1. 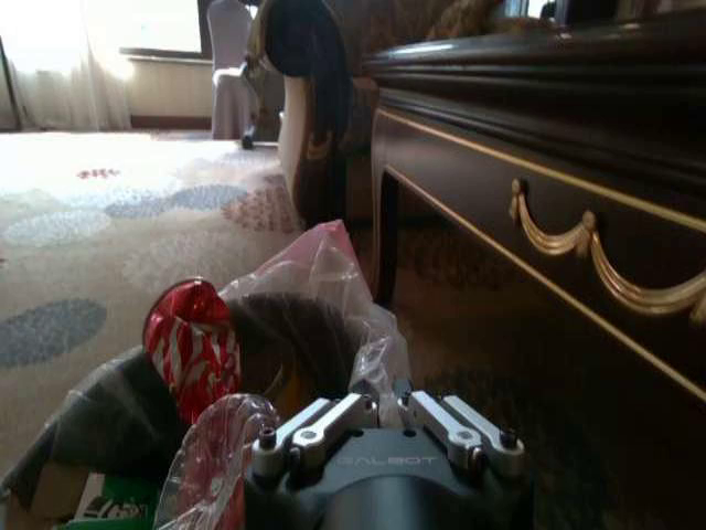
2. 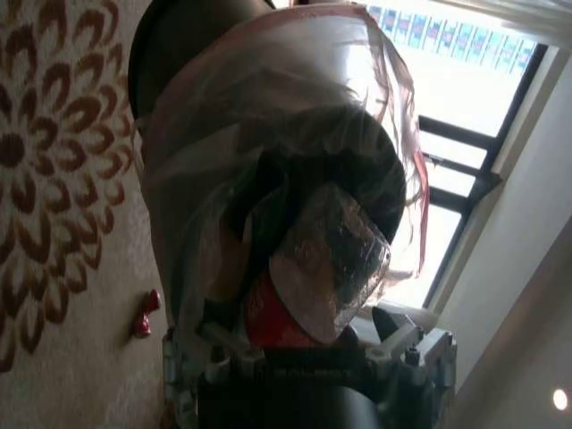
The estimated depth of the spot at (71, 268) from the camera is 0.59 m.
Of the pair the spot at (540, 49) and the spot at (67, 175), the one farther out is the spot at (540, 49).
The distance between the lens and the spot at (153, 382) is 1.07 m.
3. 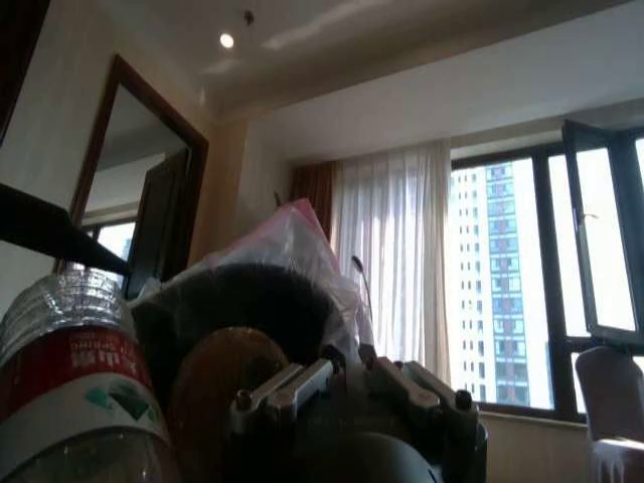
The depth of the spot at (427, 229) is 3.06 m.
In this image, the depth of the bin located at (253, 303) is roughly 0.24 m.
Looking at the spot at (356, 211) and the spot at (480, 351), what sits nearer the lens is the spot at (480, 351).
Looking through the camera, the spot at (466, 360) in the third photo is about 2.81 m away.
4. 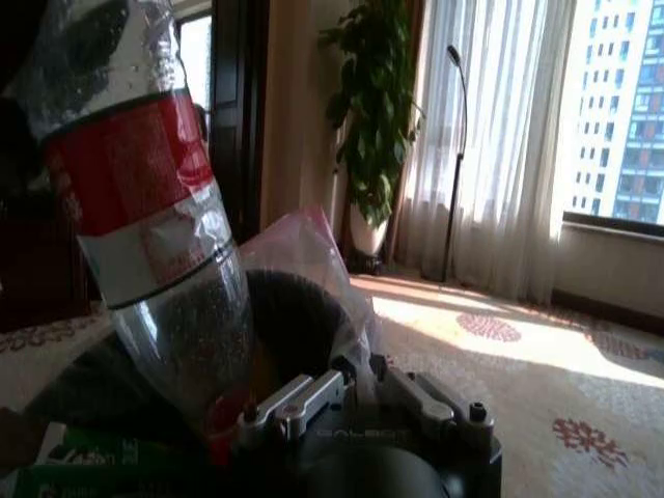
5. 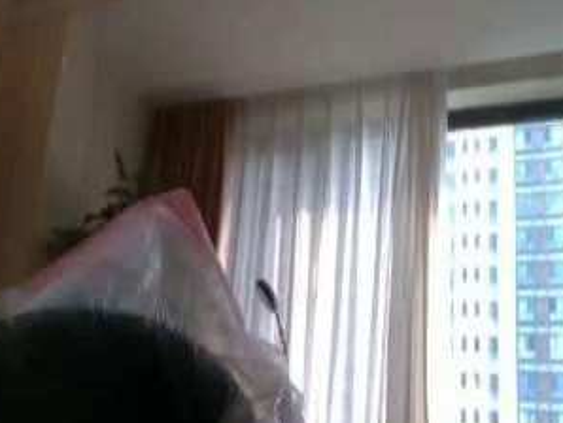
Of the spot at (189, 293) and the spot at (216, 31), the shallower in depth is the spot at (189, 293).
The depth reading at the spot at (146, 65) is 3.44 m.
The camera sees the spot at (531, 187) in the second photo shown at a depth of 2.46 m.
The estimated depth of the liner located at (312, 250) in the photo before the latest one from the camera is 0.25 m.
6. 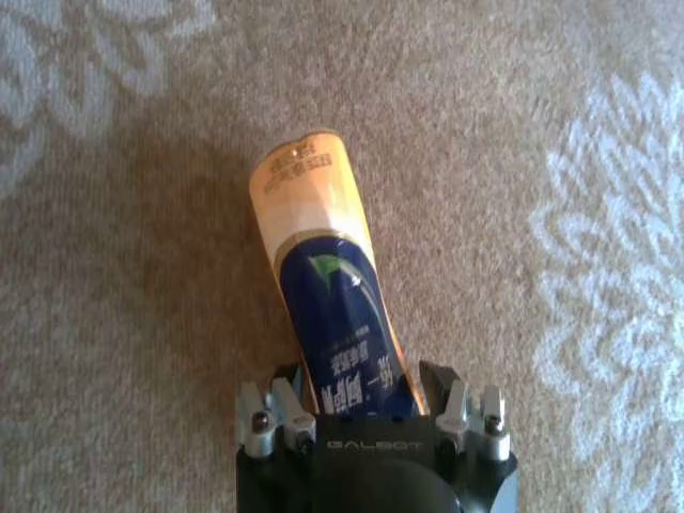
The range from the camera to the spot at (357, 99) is 0.25 m.
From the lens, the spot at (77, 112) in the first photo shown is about 3.16 m away.
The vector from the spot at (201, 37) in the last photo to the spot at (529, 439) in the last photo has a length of 0.30 m.
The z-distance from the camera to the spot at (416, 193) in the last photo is 0.25 m.
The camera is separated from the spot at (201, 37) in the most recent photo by 0.23 m.
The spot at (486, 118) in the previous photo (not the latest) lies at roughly 3.46 m from the camera.
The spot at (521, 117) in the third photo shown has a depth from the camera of 2.76 m.
